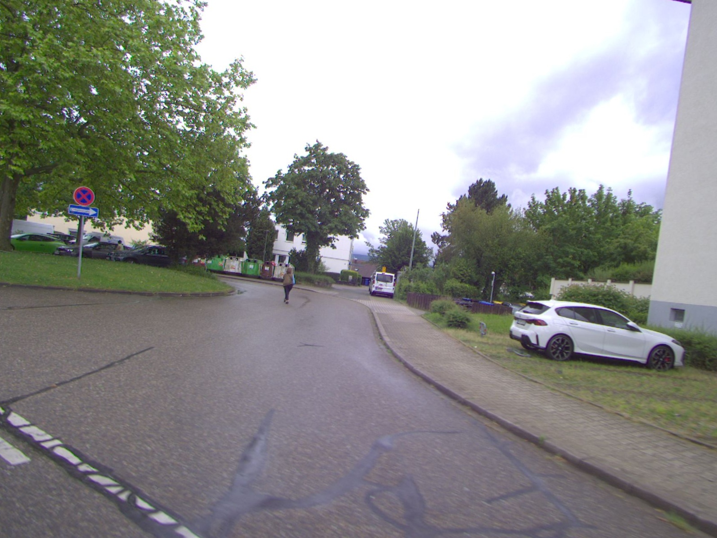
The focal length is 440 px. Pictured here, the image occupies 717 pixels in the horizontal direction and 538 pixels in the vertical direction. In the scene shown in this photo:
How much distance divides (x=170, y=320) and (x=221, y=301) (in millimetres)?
6514

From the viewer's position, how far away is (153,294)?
16.0 m

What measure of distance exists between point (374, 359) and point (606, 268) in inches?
1334

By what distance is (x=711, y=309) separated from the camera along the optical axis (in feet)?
41.6

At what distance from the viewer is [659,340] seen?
10.7 meters

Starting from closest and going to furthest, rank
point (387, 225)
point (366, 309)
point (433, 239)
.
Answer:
point (366, 309), point (433, 239), point (387, 225)

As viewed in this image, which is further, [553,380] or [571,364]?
[571,364]

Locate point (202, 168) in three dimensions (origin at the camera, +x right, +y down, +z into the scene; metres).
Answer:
(-7.19, -4.49, 21.10)

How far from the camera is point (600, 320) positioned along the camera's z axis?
1072cm

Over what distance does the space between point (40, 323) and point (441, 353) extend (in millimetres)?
8098

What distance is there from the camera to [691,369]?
11599 mm

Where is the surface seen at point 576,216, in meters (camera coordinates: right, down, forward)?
(19.65, -4.53, 38.83)

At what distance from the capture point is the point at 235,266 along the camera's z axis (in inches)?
1462

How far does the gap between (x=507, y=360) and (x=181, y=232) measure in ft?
63.6

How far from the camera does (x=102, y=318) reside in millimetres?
9965

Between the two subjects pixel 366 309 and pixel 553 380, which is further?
pixel 366 309

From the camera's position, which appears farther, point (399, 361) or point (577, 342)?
point (577, 342)

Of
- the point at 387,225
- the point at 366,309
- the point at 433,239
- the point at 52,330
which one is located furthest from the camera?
the point at 387,225

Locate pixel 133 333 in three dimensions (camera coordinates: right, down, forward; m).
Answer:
(-4.23, 1.17, 8.58)

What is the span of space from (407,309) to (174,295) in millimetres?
12982

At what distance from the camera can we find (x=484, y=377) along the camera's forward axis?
7.91 meters

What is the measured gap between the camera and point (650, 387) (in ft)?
27.6

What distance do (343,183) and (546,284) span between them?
21.1 meters
